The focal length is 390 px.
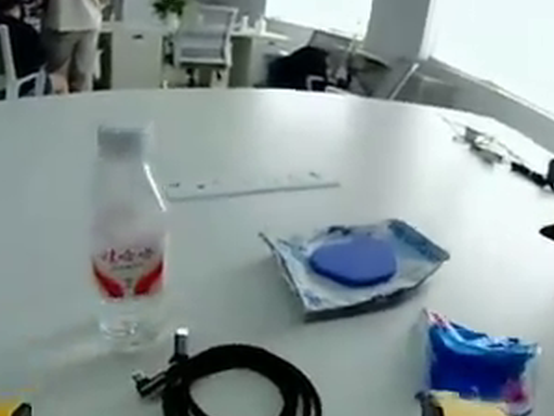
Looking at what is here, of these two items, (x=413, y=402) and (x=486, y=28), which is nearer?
(x=413, y=402)

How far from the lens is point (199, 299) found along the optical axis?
0.347 meters

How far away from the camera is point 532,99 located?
2.052m

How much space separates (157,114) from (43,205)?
0.417 m

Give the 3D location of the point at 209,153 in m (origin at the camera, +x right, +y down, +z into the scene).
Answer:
(-0.112, -0.093, 0.652)

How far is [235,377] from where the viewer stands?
27.8 cm

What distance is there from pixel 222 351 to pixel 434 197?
1.719ft

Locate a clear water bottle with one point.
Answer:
(129, 238)

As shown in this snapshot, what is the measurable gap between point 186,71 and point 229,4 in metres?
2.308

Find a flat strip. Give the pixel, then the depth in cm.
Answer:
(251, 182), 57.6 cm

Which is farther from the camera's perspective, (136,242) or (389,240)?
(389,240)

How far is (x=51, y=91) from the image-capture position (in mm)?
2117

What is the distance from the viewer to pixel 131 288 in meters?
0.240

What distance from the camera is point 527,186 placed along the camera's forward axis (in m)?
0.923

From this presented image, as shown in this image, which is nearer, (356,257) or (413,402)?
(413,402)

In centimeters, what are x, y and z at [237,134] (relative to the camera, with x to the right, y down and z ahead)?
(-7.6, -14.4, 75.9)

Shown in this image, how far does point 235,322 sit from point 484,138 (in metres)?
1.206

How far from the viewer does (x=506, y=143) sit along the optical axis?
1.354 metres

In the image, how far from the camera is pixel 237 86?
11.264 feet

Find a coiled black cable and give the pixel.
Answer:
[242,409]

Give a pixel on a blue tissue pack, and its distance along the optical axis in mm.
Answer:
(480, 363), 309 mm
